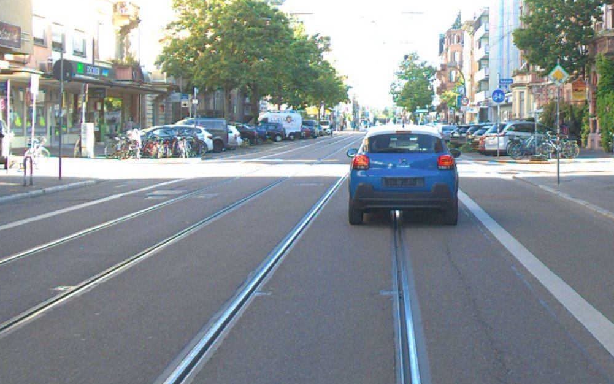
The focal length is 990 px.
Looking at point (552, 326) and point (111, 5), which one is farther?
point (111, 5)

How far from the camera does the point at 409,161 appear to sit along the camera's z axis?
14539 millimetres

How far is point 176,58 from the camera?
61.8 metres

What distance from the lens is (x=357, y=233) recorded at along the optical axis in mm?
14013

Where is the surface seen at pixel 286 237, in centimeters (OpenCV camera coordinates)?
(-26, 59, 1374)

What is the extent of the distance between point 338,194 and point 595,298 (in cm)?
1307

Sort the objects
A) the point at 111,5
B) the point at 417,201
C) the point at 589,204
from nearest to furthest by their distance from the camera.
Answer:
the point at 417,201 < the point at 589,204 < the point at 111,5

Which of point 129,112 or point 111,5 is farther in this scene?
point 129,112

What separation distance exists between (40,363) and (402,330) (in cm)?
256

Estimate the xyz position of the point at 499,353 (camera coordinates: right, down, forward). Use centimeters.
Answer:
(130, 104, 667)

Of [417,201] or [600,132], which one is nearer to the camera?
[417,201]

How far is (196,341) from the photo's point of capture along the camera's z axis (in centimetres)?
724

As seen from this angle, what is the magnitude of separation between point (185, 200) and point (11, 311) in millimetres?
11799

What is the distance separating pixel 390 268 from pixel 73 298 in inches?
132

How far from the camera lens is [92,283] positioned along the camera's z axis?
10134 millimetres

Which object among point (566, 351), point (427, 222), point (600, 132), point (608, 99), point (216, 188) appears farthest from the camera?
point (600, 132)

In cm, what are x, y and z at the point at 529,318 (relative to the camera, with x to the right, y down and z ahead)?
(177, 96, 784)

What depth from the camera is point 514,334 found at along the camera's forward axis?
7.34m

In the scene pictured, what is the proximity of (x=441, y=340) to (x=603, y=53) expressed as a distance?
43.2m

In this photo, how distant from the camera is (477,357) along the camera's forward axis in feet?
21.7

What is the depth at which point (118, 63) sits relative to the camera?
62.7 m

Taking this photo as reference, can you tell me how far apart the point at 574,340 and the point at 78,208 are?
13.6 meters

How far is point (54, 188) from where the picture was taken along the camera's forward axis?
2494 cm
